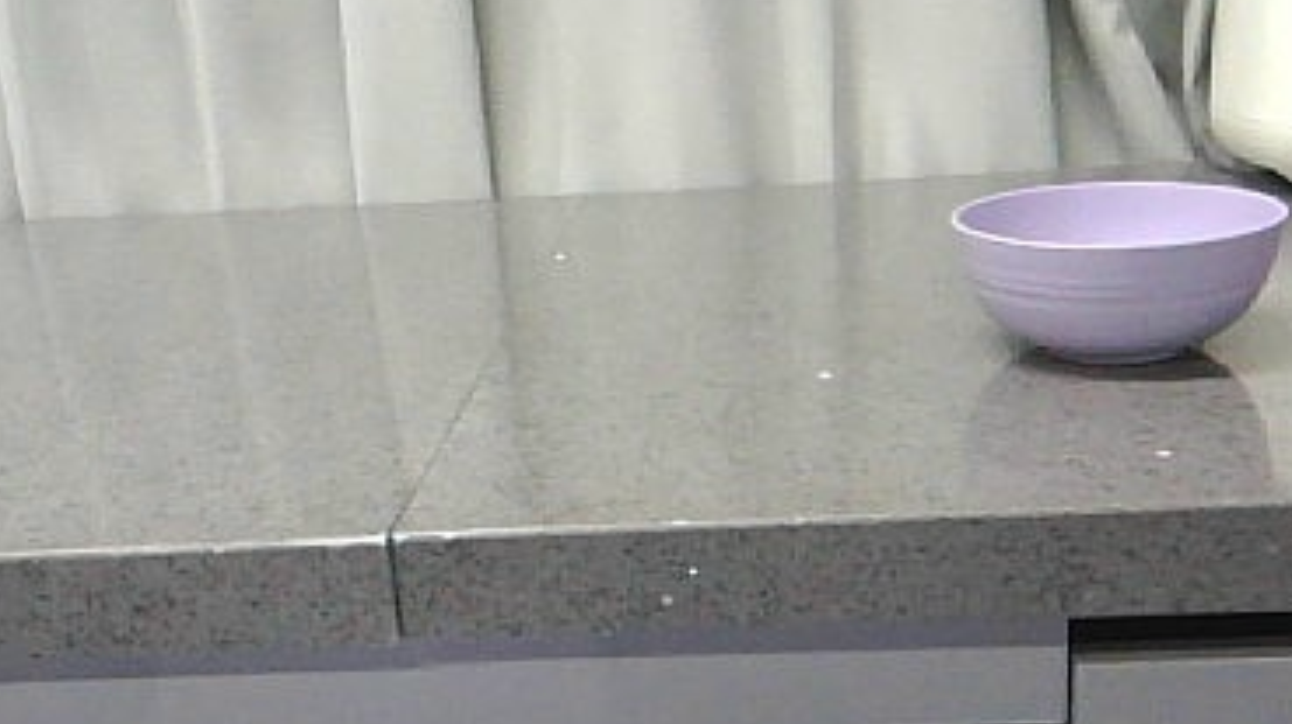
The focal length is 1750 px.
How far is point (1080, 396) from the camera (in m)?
0.685
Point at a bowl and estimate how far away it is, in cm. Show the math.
Position in the image: (1108, 271)
Edges: (968, 272), (1265, 272)
Apparent span = 1265 − 968 = 297 px
Real span ≈ 11.5 cm
Depth = focal length × real span / apparent span = 1750 × 11.5 / 297 = 67.8 cm
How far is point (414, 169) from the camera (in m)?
1.191
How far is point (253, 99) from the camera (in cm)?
118.5
